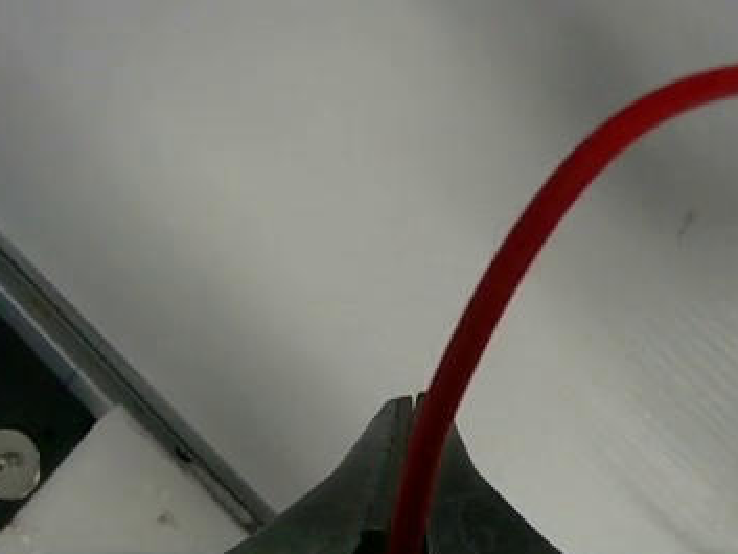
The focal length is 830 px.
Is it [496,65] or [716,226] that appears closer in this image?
[716,226]

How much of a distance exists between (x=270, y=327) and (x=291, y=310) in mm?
11

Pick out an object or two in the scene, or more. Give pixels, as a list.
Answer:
- thin red cable (504,260)

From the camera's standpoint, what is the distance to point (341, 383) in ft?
1.05

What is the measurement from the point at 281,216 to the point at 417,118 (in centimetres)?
6.6

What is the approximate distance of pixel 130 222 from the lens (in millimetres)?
348

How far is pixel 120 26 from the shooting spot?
1.156ft

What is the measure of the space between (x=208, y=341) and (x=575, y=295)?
0.15 metres

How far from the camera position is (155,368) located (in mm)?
343

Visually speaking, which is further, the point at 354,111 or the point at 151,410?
the point at 151,410

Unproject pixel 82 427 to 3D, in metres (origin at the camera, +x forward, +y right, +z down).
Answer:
(0.348, -0.117, 0.062)

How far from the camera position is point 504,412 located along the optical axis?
11.96 inches

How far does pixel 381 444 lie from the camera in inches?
4.56

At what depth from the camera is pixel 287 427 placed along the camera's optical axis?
32.7cm

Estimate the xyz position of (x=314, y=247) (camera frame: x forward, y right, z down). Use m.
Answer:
(0.326, -0.021, -0.011)

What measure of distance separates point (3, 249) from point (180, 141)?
3.65 inches

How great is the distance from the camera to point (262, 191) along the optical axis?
13.11 inches

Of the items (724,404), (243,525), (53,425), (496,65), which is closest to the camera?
(724,404)
